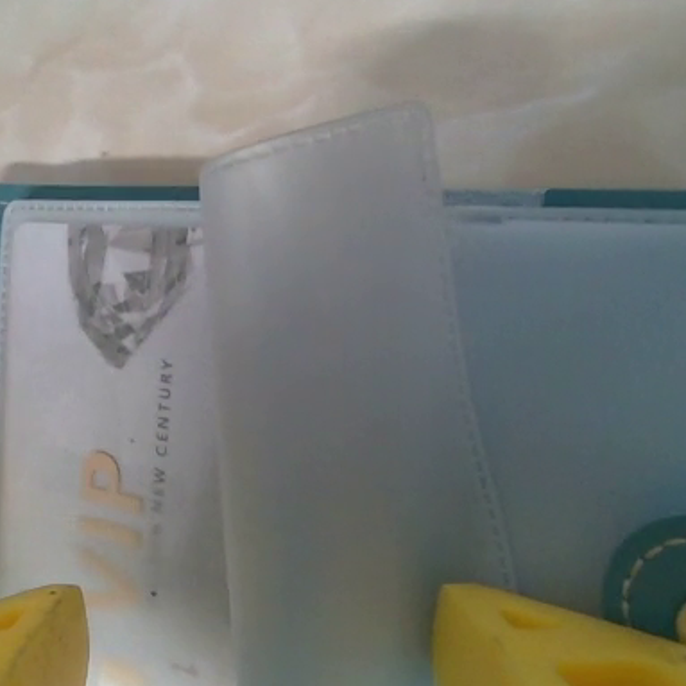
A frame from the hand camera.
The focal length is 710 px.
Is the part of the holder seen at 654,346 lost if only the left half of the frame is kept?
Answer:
Yes.
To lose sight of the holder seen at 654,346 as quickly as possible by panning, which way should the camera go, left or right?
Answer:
Left.
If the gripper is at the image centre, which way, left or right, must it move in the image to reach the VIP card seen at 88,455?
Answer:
Left.
